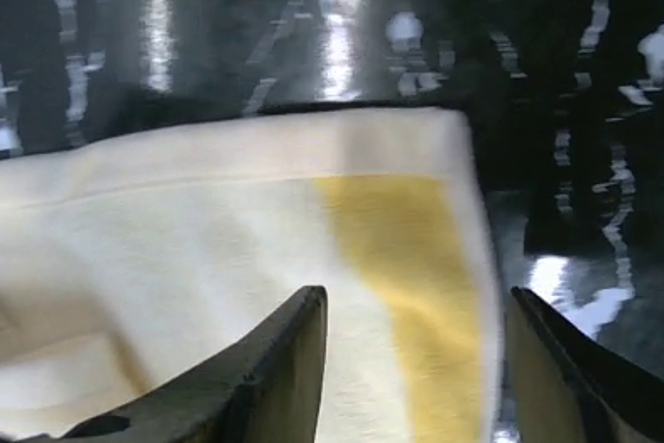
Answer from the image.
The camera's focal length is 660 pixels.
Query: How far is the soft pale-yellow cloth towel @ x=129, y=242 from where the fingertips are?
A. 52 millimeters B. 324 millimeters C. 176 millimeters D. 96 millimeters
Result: D
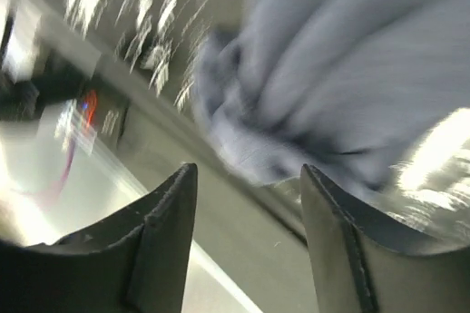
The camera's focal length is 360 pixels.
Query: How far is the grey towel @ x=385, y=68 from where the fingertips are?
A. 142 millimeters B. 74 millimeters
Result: A
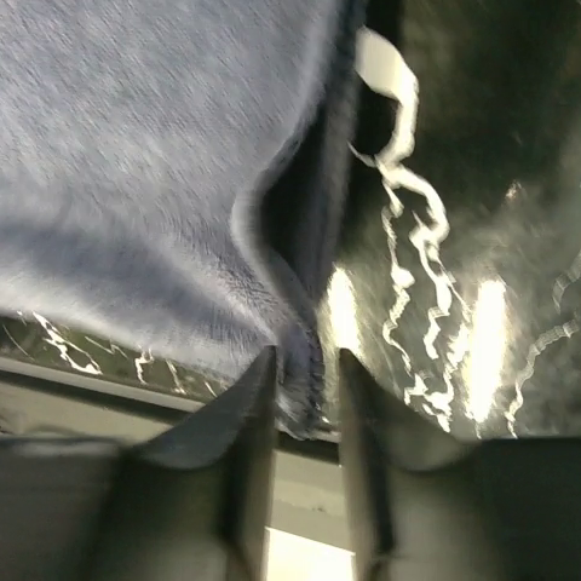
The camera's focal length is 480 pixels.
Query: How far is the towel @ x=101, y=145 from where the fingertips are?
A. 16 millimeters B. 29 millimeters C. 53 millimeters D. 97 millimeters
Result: D
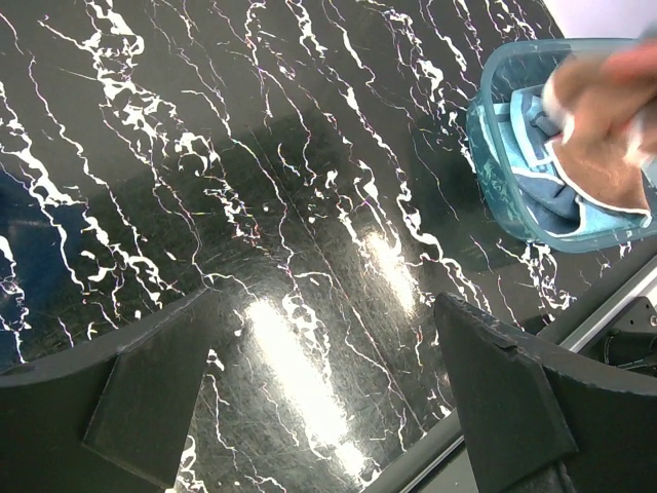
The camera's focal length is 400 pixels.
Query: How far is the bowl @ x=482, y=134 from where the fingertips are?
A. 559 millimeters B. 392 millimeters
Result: B
